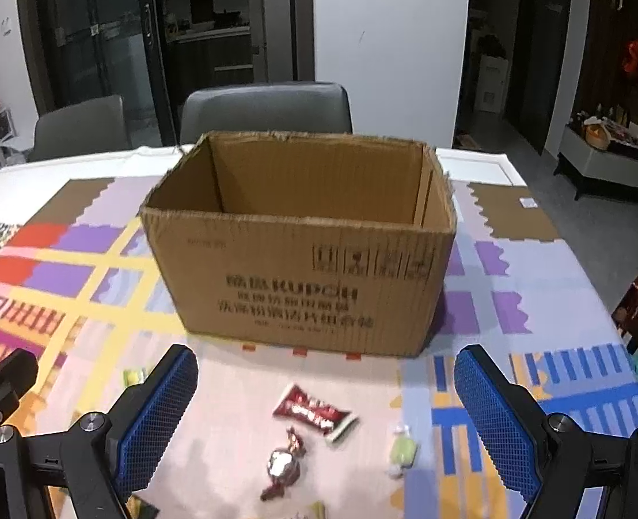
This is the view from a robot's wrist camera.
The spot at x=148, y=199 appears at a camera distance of 25.4 cm.
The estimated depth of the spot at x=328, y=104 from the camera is 68.9 cm.
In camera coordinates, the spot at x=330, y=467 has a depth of 24.5 cm.
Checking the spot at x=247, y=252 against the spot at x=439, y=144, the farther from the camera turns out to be the spot at x=439, y=144.
